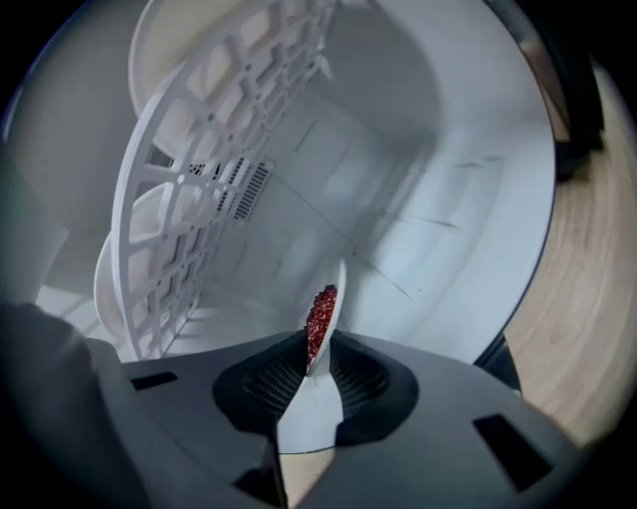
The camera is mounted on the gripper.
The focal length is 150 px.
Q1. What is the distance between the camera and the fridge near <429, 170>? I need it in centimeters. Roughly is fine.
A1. 13cm, roughly.

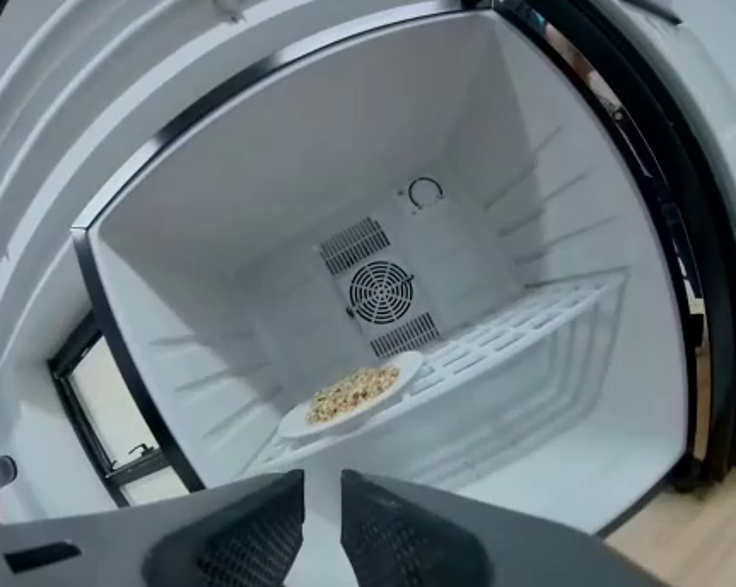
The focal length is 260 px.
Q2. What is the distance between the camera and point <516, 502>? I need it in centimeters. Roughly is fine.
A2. 19cm, roughly.

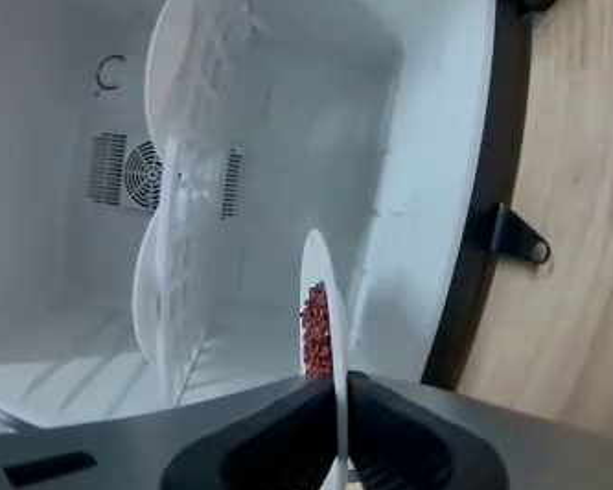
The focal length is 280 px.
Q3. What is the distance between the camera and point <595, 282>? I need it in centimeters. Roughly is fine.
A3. 9cm, roughly.

